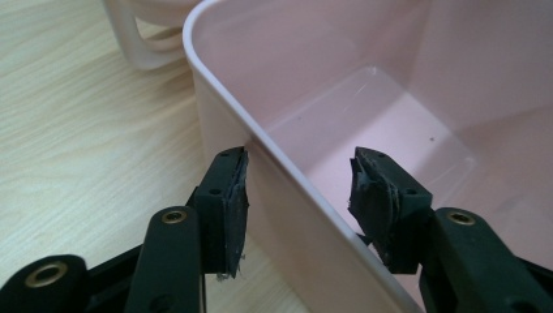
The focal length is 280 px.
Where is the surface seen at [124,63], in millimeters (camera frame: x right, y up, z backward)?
(-130, 80, -240)

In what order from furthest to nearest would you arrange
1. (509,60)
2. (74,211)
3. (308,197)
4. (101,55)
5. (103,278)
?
(101,55) > (509,60) > (74,211) > (308,197) > (103,278)

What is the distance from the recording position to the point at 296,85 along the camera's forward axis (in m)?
0.230

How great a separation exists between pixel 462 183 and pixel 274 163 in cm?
22.3

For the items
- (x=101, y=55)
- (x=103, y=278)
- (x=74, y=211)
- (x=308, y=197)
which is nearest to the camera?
(x=103, y=278)

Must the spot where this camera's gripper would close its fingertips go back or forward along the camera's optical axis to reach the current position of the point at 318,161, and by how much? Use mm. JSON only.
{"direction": "forward", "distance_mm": 115}

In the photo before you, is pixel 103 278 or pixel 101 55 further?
pixel 101 55

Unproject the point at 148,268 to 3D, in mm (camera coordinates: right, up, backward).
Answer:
(-25, -22, -54)

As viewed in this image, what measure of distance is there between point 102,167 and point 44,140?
46mm

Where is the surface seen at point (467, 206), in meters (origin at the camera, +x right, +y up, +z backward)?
(0.159, -0.042, -0.234)

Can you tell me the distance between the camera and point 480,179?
0.247 m

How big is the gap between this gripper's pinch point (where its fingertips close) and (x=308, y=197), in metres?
0.030

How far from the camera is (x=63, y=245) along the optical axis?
0.572 ft

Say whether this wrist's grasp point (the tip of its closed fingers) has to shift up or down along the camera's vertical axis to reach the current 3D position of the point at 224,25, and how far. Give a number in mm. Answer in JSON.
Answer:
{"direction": "up", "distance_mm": 71}

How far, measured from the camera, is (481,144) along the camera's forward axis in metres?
0.249

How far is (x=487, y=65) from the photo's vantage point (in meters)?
0.220

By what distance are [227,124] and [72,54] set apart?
0.692 feet

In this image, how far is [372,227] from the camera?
3.42 inches

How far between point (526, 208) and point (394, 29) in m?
0.189

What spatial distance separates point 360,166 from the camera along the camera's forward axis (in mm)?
95

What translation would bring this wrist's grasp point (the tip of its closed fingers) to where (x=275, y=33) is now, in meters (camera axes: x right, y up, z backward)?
(-0.010, 0.083, -0.060)

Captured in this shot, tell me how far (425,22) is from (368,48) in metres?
0.050

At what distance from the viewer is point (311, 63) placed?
221 millimetres

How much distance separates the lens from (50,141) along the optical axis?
201mm

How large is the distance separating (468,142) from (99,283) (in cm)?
29.3

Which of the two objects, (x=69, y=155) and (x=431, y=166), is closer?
(x=69, y=155)

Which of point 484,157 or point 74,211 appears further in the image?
point 484,157
